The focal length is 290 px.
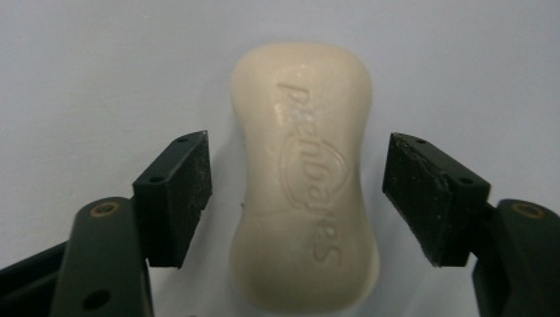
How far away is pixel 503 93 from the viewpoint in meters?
0.13

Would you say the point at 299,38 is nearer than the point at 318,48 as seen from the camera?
No

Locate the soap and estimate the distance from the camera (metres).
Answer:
[304, 178], 0.086 metres

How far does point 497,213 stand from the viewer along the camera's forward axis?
66 millimetres

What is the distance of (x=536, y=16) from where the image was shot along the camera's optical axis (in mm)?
137

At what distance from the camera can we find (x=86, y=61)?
4.67 inches

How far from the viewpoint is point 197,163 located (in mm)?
88

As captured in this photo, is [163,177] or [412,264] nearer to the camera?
[163,177]

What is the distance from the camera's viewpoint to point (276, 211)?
0.258 feet

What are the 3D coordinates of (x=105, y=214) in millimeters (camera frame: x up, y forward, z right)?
(-13, 67, -41)

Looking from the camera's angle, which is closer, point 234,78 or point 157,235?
point 157,235

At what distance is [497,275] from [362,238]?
0.103ft

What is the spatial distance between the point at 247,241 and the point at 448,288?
0.305ft

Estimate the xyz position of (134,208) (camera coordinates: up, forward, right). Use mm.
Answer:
(-12, 69, -36)

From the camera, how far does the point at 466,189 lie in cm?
6.7

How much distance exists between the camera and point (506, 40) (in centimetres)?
13.4

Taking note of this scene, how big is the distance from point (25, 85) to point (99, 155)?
0.04 metres

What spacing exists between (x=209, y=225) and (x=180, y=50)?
0.07 metres
